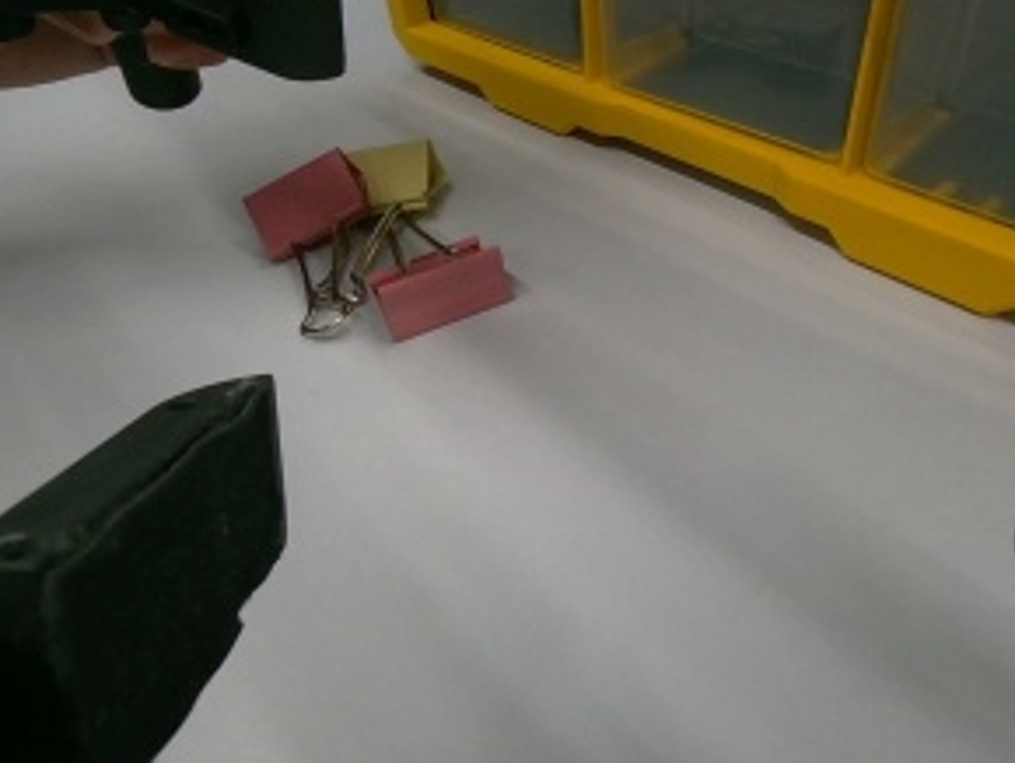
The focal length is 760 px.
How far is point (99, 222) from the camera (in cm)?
31.8
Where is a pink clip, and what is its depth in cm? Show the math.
Pixel: (453, 281)
Edge pixels: (384, 309), (502, 264)
Size in the image = sqrt((502 - 384)^2 + (309 - 264)^2) = 126 px
Physical size: about 4.0 cm
Depth = focal length * physical size / size in the image = 760 * 4.0 / 126 = 24.1 cm
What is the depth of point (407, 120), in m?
0.366
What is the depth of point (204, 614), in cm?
7.5
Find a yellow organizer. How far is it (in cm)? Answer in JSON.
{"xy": [1009, 96], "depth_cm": 20.9}
